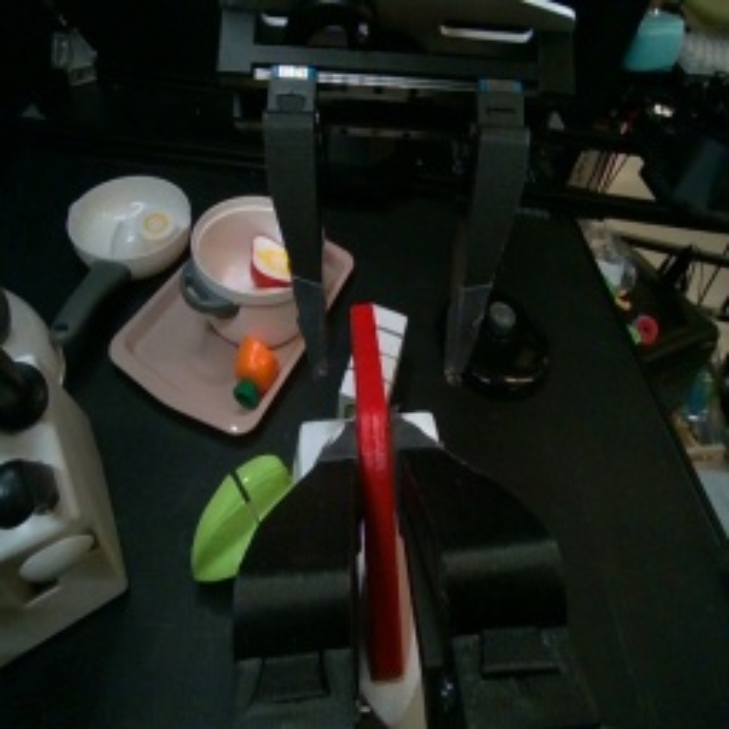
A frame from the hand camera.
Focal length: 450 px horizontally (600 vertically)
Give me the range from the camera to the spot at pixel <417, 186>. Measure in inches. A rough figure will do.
21

